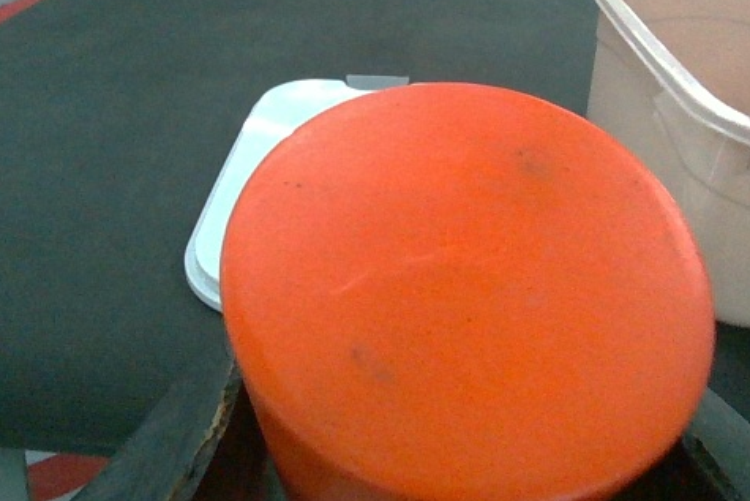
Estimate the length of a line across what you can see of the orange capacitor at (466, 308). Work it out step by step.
Physical size ≈ 4.9 cm
Endpoints: (221, 308), (712, 308)
Size in the image = 712 - 221 = 491 px
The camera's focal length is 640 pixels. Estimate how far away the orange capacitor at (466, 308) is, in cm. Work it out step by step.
Distance = focal length * physical size / size in the image = 640 * 4.9 / 491 = 6.4 cm
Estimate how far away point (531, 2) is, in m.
1.017
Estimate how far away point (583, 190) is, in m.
0.065
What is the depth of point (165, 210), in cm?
49.8
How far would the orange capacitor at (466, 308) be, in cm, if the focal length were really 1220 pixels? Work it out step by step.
Distance = focal length * physical size / size in the image = 1220 * 4.9 / 491 = 12.2 cm
